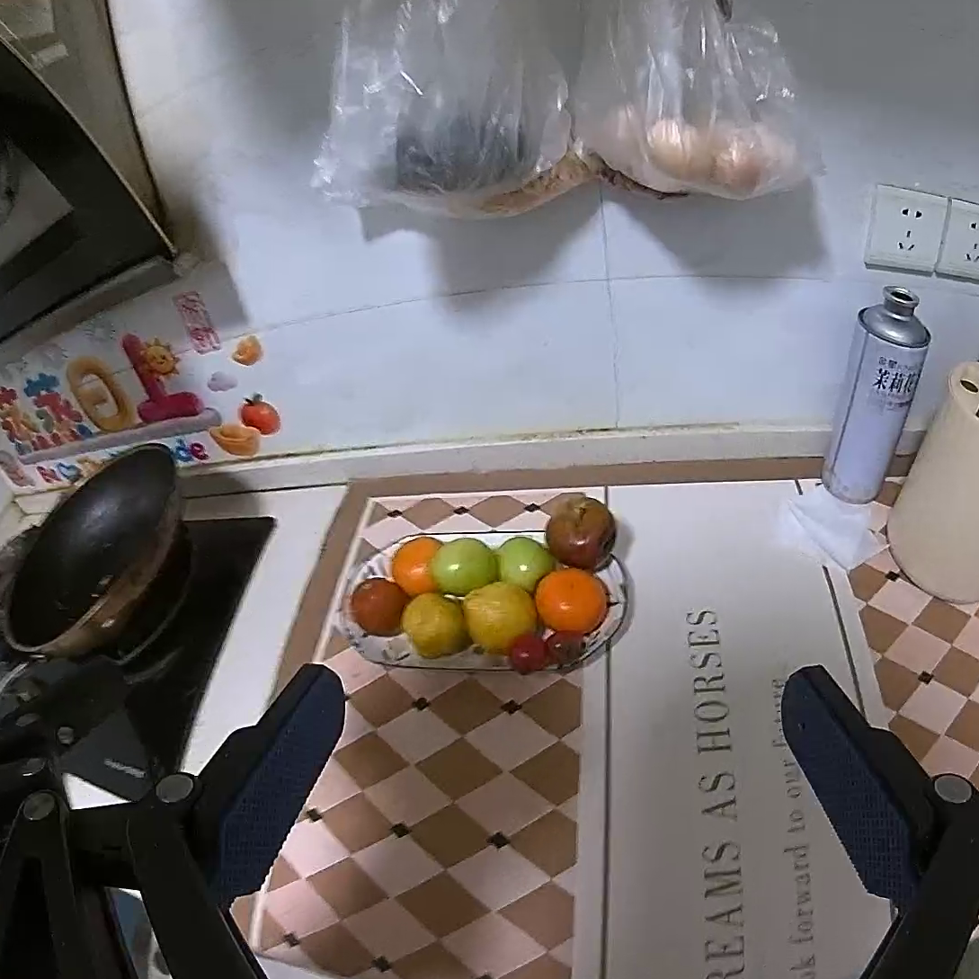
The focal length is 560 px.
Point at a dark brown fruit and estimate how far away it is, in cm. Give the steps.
Pixel: (582, 533)
Edge pixels: (569, 566), (594, 499)
Size in pixels = √((594 - 569)² + (566 - 499)²) = 72 px
True size ≈ 6.2 cm
Distance from the camera = focal length × true size / size in pixels = 560 × 6.2 / 72 = 48.2 cm
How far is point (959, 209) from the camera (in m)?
0.378
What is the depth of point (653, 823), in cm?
36.9
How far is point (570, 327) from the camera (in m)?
0.531
